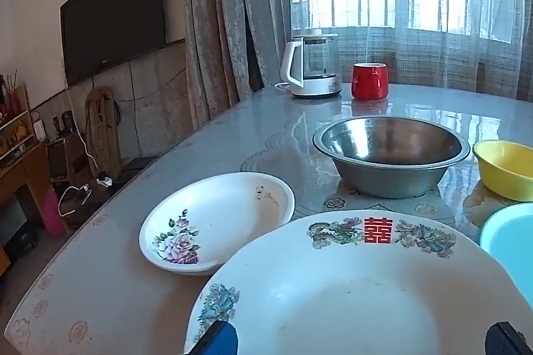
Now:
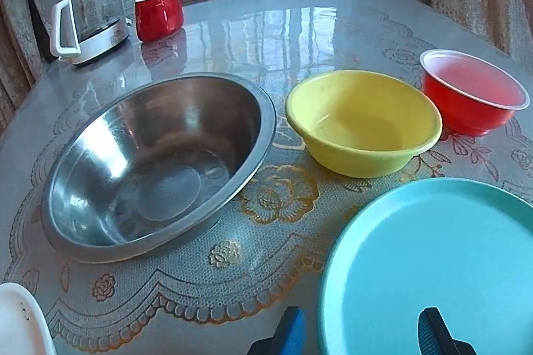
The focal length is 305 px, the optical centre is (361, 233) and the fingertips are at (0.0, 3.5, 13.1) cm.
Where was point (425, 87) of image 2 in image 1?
out of view
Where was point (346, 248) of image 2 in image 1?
[497, 219]
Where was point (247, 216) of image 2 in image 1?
[441, 198]
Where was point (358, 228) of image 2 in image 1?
[506, 213]
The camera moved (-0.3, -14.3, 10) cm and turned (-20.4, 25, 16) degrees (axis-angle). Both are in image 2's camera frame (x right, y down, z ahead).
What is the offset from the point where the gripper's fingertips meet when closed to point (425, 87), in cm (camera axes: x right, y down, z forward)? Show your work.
Same point in image 1: out of view, so can't triangulate
Depth ≈ 26.4 cm
Right of the camera ≈ 6.2 cm
Down from the camera ≈ -14.0 cm
Offset = (right, down, depth) - fingertips = (6.2, -14.0, 26.4) - (0.0, 3.5, 13.1) = (6.2, -17.5, 13.3) cm
Would the fingertips close on that exact spot? no
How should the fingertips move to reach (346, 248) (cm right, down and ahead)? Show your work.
Same point in image 1: (497, 219)
Lens distortion: small
Without the rotation = (497, 219) rotated by (20.4, -25, -16) degrees = (337, 89)
Disparity in y = 89 - 248 = -159 px
Pixels from centre = 89 - 233 = -144 px
Depth = (focal length · move down - pixels from centre · move ahead) / disparity = (305 · (-14.3) - (-144) · 10) / (-159) = (-4361.5 - (-1440)) / (-159) = -2921.5 / (-159) = 18.4 cm
Right of the camera = (x - centre x) · depth / focal length = (346 - 361) · 18.4 / 305 = -0.9 cm
Down from the camera = (y - centre y) · depth / focal length = (248 - 233) · 18.4 / 305 = 0.9 cm
Offset = (right, down, depth) - fingertips = (-0.9, 0.9, 18.4) - (0.0, 3.5, 13.1) = (-0.9, -2.6, 5.3) cm
Would the fingertips close on that exact spot? no
